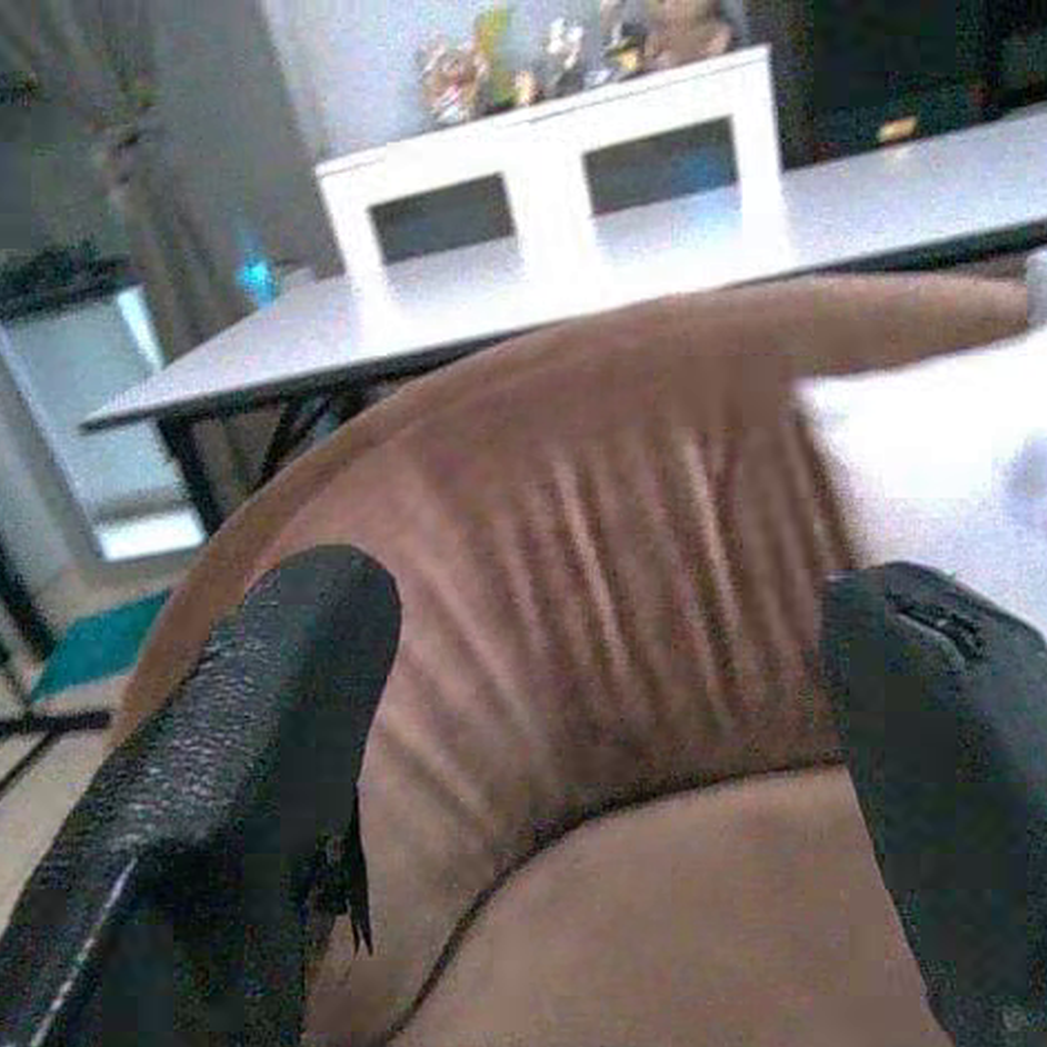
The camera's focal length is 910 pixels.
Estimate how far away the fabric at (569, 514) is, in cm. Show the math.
Real size ≈ 40.3 cm
Edge pixels: (472, 359), (733, 775)
Size in pixels = √((733 − 472)² + (775 − 359)²) = 491 px
Depth = focal length × real size ÷ size in pixels = 910 × 40.3 ÷ 491 = 74.7 cm
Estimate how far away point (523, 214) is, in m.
1.414
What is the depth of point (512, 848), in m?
0.705
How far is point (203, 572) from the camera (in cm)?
63.9
